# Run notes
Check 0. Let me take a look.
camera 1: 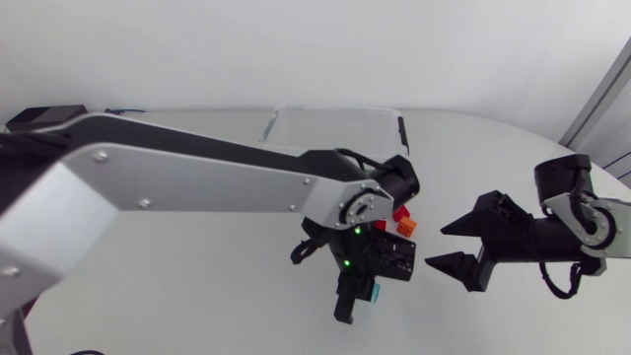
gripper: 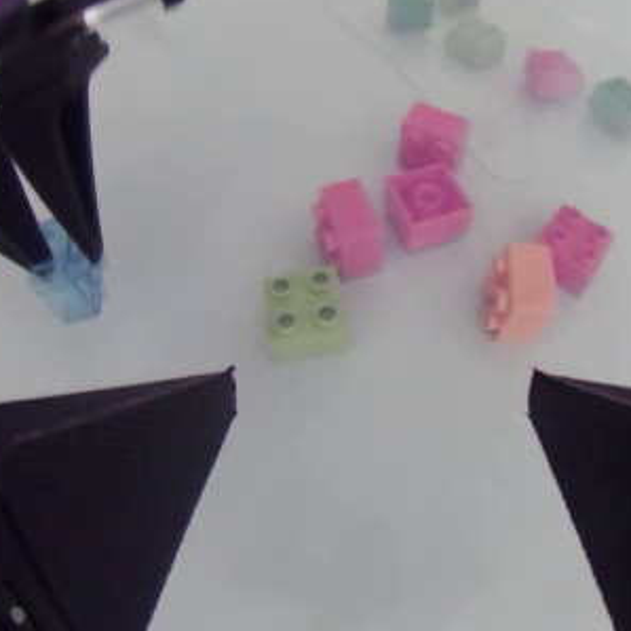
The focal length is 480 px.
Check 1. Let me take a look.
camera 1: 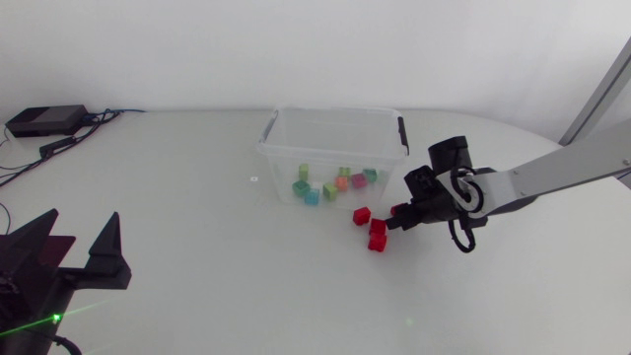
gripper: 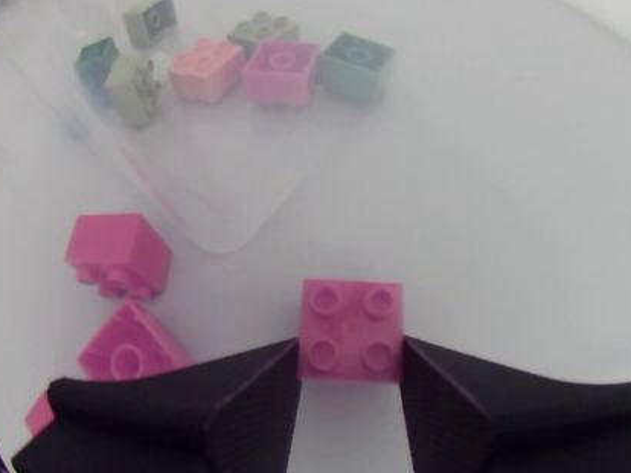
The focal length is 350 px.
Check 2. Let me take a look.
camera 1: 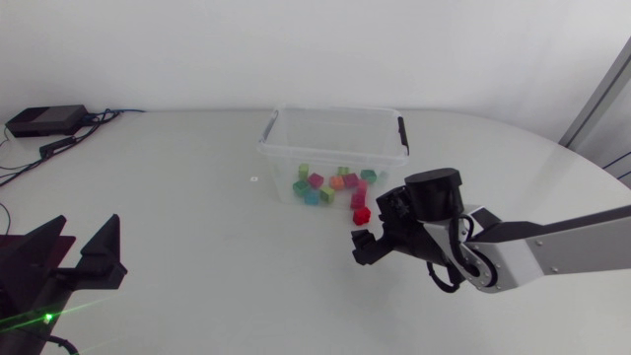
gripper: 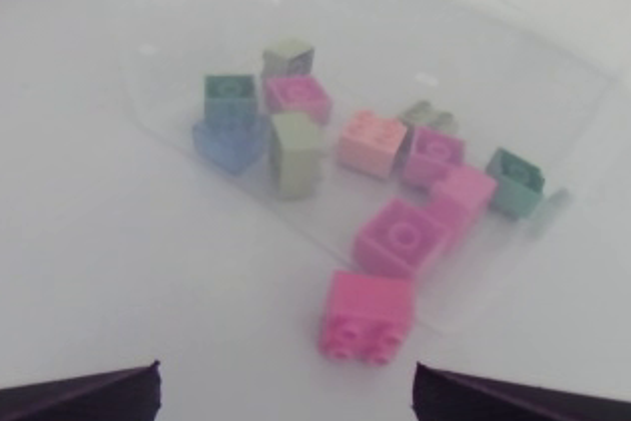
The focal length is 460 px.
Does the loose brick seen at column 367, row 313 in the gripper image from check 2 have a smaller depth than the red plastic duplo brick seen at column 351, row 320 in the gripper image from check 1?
no
